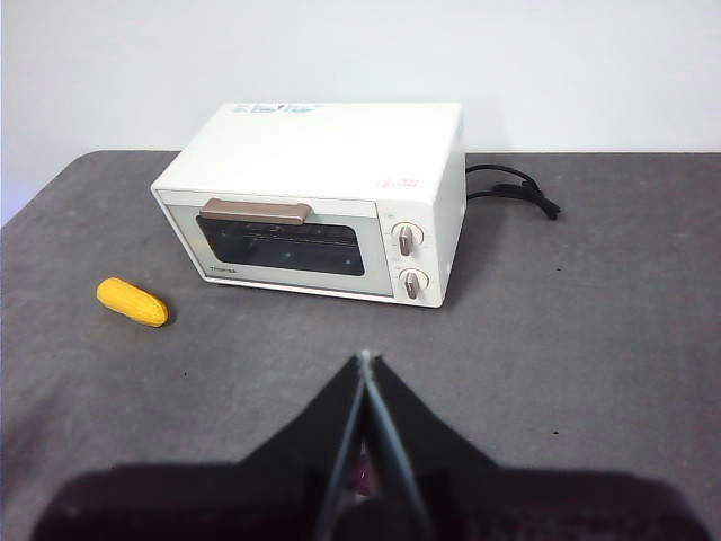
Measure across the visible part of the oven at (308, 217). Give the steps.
Real span ≈ 26.3 cm
Edges: (308, 104), (308, 292)
Apparent span = 292 - 104 = 188 px
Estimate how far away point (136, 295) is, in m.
0.737
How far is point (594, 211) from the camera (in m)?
0.777
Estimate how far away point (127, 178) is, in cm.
104.5
